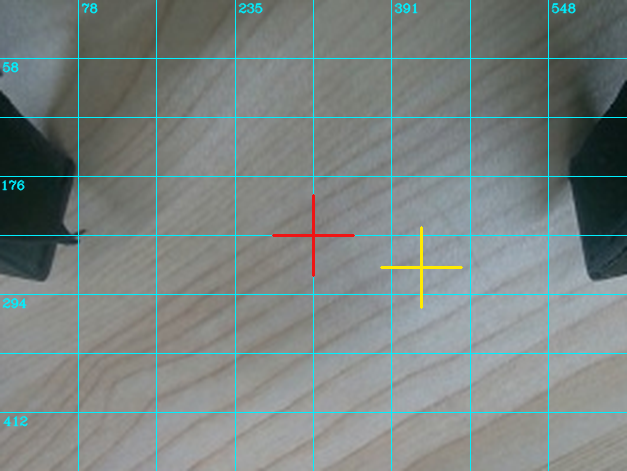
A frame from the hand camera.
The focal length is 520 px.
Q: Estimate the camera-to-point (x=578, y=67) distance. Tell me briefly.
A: Relative to the camera, point (x=578, y=67) sits at a depth of 8.8 cm.
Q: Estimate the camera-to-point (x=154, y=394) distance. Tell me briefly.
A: The z-distance from the camera to point (x=154, y=394) is 12.0 cm.
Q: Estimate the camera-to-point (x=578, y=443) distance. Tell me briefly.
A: Looking through the camera, point (x=578, y=443) is about 11.5 cm away.
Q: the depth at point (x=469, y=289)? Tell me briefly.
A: Point (x=469, y=289) has a depth from the camera of 10.4 cm.
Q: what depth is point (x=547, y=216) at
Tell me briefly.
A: Along the camera's viewing axis, point (x=547, y=216) is 9.8 cm out.
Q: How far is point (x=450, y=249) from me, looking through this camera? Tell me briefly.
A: The distance between the lens and point (x=450, y=249) is 10.2 cm.
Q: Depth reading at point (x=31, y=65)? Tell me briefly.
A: Point (x=31, y=65) has a depth from the camera of 9.7 cm.
